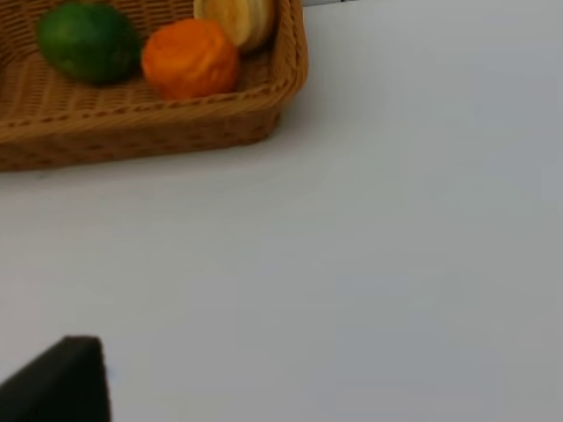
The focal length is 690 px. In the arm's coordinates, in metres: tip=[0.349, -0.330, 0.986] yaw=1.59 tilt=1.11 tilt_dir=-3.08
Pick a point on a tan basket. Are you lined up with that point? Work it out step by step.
Tan basket: pixel (5, 125)
Going straight down, the gripper lands: below the image
Error right in the image ≈ -0.247 m
Error up in the image ≈ 0.295 m
Image right, in the arm's axes = (cos(yaw), sin(yaw)) = (cos(1.59), sin(1.59)) = (-0.019, 1.000)
Image up, in the arm's axes = (-sin(yaw), cos(yaw)) = (-1.000, -0.019)
Move = error right × image right + error up × image up = -0.247 × (-0.019, 1.000) + 0.295 × (-1.000, -0.019) = (-0.290, -0.253) m
Goal = tip + move = (0.349, -0.330) + (-0.290, -0.253) = (0.059, -0.583) m
Distance to move = √((-0.290)² + (-0.253)²) = 0.385 m
Lined up (within 0.02 m)? 0.385 ≥ 0.02, so no
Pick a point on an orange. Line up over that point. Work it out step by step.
Orange: pixel (190, 56)
Going straight down, the gripper lands: below the image
Error right in the image ≈ -0.131 m
Error up in the image ≈ 0.368 m
Image right, in the arm's axes = (cos(yaw), sin(yaw)) = (cos(1.59), sin(1.59)) = (-0.019, 1.000)
Image up, in the arm's axes = (-sin(yaw), cos(yaw)) = (-1.000, -0.019)
Move = error right × image right + error up × image up = -0.131 × (-0.019, 1.000) + 0.368 × (-1.000, -0.019) = (-0.366, -0.138) m
Goal = tip + move = (0.349, -0.330) + (-0.366, -0.138) = (-0.017, -0.468) m
Distance to move = √((-0.366)² + (-0.138)²) = 0.391 m
Lined up to begin with (within 0.02 m)? 0.391 ≥ 0.02, so no
